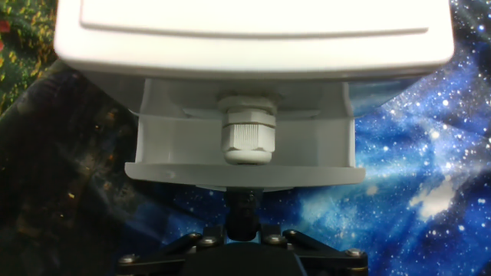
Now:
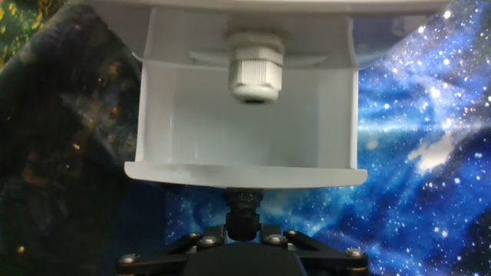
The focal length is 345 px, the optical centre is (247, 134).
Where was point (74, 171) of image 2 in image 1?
[68, 220]
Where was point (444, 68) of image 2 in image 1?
[443, 109]
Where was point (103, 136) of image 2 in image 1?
[99, 184]
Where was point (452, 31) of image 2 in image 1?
[449, 72]
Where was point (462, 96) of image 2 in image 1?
[462, 137]
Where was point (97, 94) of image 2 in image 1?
[94, 142]
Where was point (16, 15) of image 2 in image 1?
[16, 63]
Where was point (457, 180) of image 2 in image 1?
[462, 227]
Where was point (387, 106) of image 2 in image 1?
[385, 148]
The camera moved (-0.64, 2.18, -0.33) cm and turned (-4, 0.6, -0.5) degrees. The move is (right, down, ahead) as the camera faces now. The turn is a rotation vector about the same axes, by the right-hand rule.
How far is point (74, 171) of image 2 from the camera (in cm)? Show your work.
Same point in image 1: (68, 220)
Lens distortion: small
Corrected for the turn = (68, 220) rotated by (4, -0.6, 0.5) degrees = (65, 194)
Parallax in y = 194 − 171 = 23 px
Pixels from centre = 194 − 134 = 60 px
Depth = (focal length × move down − pixels from centre × move ahead) ÷ parallax = (345 × 2.18 − 60 × (-0.33)) ÷ 23 = (752.1 − (-19.8)) ÷ 23 = 771.9 ÷ 23 = 33.6 cm
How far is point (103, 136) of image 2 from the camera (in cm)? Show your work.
Same point in image 1: (99, 184)
Lens distortion: small
Corrected for the turn = (99, 184) rotated by (4, -0.6, 0.5) degrees = (96, 158)
Parallax in y = 158 − 136 = 22 px
Pixels from centre = 158 − 134 = 24 px
Depth = (focal length × move down − pixels from centre × move ahead) ÷ parallax = (345 × 2.18 − 24 × (-0.33)) ÷ 22 = (752.1 − (-7.92)) ÷ 22 = 760.02 ÷ 22 = 34.5 cm
